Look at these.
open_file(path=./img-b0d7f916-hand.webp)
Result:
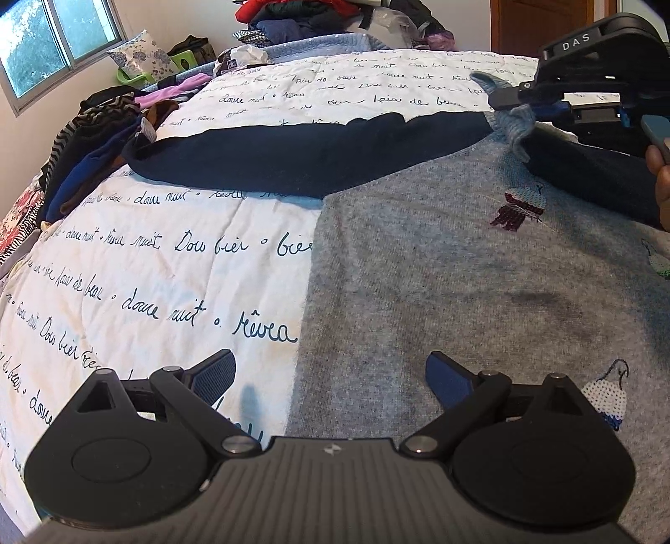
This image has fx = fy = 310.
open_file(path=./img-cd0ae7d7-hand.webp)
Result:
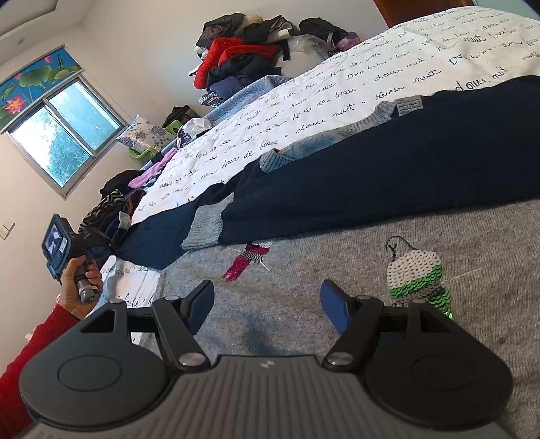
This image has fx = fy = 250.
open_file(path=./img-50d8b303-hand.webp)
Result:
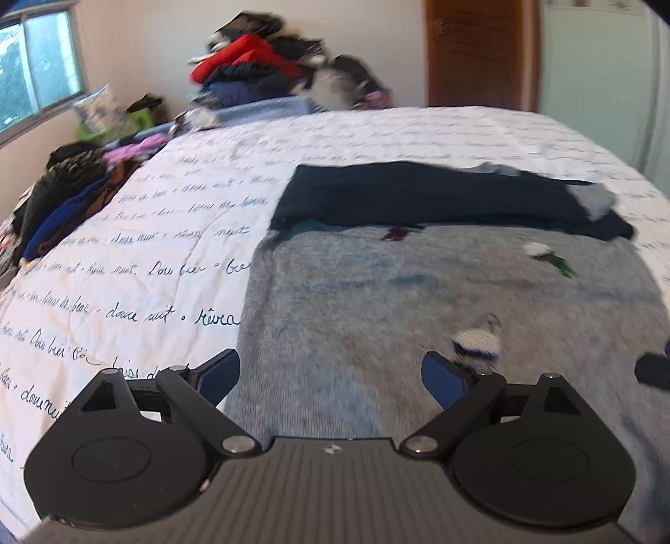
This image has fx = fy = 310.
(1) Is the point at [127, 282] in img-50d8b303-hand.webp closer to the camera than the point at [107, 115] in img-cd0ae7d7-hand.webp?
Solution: yes
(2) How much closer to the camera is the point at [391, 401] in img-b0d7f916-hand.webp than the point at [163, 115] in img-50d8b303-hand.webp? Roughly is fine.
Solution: 81 in
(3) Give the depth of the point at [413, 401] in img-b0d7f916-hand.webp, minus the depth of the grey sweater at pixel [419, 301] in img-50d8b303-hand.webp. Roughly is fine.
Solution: -4 in
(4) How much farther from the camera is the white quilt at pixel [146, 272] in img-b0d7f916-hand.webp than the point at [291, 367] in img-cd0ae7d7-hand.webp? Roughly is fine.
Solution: 7 in
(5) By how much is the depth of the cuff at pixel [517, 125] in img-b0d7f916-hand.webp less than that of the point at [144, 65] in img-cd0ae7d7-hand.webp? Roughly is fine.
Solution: 81 in
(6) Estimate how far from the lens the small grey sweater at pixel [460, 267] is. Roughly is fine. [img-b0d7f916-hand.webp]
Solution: 7 in
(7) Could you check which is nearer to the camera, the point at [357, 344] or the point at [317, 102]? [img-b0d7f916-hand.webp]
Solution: the point at [357, 344]
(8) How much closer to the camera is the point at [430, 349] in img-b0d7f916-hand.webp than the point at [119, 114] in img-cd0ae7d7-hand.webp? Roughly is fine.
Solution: 84 in
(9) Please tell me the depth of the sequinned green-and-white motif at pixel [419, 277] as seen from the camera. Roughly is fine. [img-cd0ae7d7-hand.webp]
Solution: 5 in
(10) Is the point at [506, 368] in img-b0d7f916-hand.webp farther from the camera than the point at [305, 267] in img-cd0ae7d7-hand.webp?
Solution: no
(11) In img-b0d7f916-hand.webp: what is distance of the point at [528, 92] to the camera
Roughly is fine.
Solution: 6 in
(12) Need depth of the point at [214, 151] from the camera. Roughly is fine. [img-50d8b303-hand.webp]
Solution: 24 in
